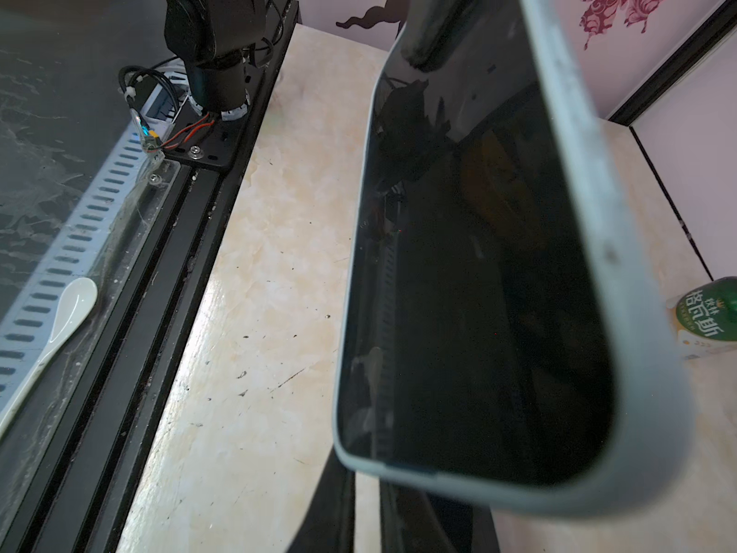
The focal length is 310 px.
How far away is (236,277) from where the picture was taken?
0.302 meters

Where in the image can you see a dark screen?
(463, 287)

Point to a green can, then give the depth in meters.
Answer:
(726,315), 0.311 meters

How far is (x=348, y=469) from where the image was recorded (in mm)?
76

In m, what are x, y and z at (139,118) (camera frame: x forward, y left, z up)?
(0.331, 0.252, 0.163)

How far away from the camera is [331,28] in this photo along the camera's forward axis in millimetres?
587

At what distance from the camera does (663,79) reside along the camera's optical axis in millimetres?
608

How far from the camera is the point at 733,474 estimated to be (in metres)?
0.347

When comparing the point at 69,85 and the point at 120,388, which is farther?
the point at 69,85

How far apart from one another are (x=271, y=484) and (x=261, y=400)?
0.057m

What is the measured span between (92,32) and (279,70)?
23.5 centimetres

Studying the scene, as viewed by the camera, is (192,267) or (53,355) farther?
(192,267)

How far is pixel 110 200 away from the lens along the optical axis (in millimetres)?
299

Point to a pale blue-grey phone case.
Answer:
(606, 263)

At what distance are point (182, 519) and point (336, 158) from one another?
0.363 meters

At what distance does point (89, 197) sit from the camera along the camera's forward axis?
0.967ft

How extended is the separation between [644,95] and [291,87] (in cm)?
72.4

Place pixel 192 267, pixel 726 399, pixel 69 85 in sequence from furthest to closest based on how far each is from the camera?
1. pixel 726 399
2. pixel 69 85
3. pixel 192 267

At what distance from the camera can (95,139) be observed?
32.2 cm

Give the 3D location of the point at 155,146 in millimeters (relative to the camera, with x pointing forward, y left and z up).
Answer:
(321, 225, 129)
